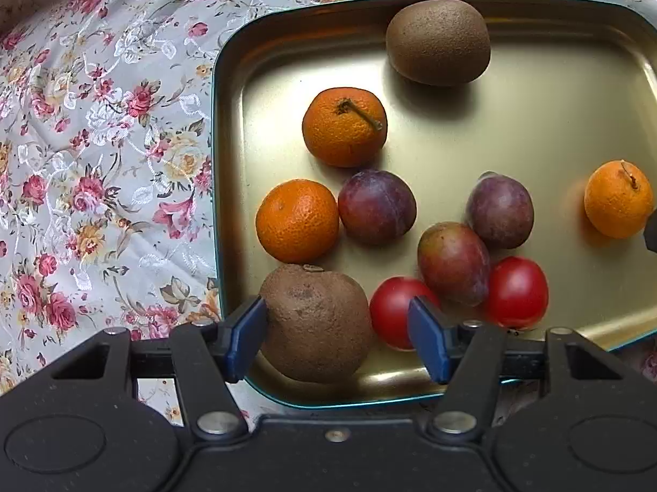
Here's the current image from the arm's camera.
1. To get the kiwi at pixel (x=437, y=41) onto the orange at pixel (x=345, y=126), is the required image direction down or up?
Down.
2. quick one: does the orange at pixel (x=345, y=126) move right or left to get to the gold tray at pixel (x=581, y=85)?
Right.
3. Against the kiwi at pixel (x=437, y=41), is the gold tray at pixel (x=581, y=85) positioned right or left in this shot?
Right.
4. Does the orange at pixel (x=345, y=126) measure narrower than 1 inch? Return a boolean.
False
